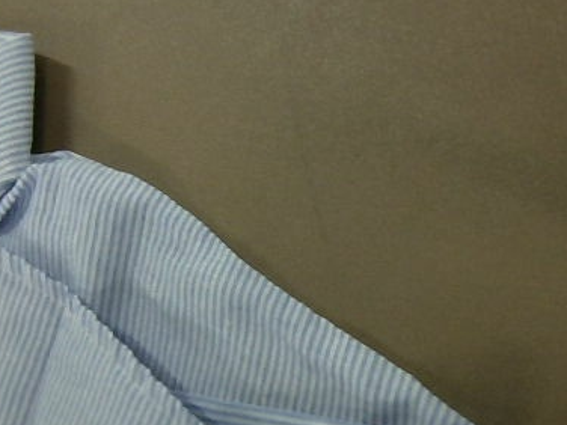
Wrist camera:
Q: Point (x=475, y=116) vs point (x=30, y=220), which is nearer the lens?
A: Point (x=475, y=116)
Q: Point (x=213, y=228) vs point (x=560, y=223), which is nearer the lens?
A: Point (x=560, y=223)
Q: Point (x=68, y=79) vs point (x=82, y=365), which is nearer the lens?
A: Point (x=82, y=365)
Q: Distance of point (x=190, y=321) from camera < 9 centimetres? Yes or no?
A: No
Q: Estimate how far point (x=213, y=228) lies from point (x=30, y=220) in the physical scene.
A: 5.9 centimetres
